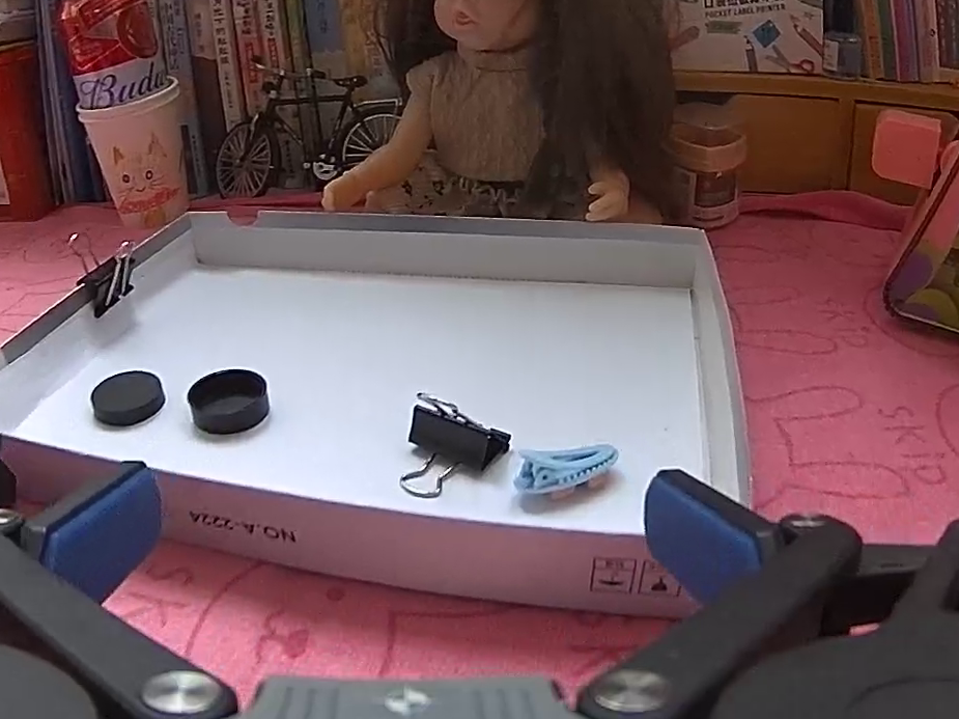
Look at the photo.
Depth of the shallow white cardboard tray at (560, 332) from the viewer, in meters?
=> About 0.363 meters
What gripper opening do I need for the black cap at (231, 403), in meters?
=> About 0.033 meters
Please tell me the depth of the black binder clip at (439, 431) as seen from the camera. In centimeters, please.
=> About 28.3 centimeters
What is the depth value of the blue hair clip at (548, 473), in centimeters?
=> About 25.6 centimeters
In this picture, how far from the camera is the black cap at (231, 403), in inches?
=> About 12.3 inches
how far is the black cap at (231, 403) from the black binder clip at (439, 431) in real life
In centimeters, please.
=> About 9.0 centimeters
